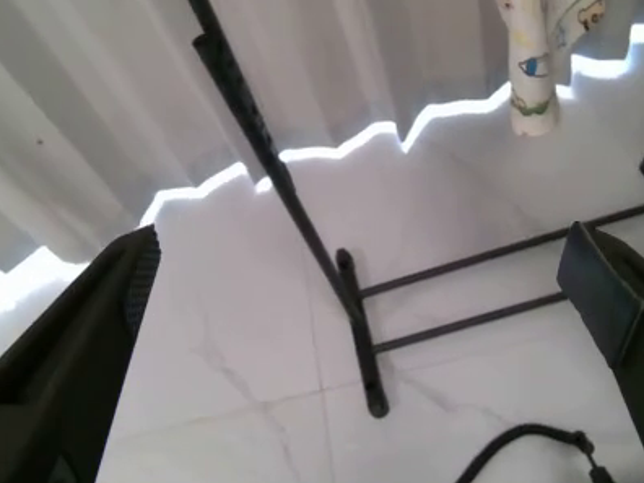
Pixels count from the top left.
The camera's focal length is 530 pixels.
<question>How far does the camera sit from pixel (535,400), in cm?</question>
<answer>approximately 99.0 centimetres</answer>
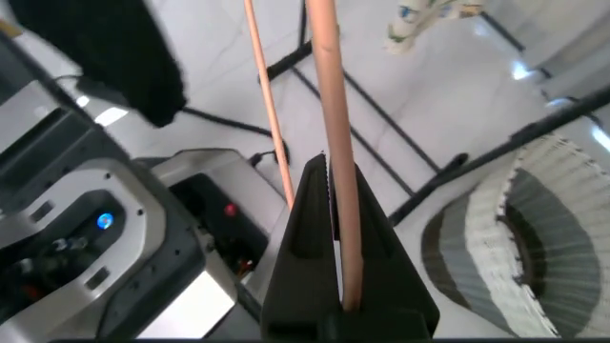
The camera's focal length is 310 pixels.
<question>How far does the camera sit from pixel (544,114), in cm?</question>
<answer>approximately 123.4 centimetres</answer>
